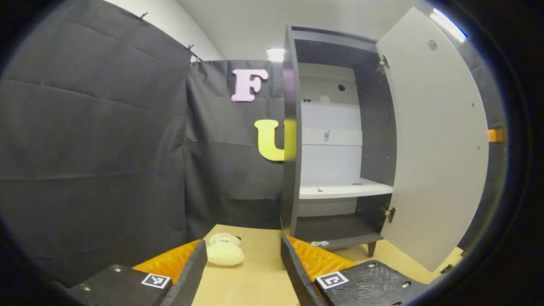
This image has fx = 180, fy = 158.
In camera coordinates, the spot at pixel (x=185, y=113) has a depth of 116.5 cm.
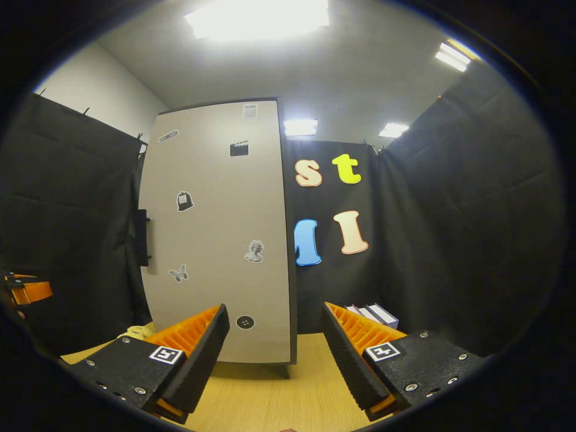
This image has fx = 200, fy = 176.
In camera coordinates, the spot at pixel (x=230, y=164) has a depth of 38.9 cm.
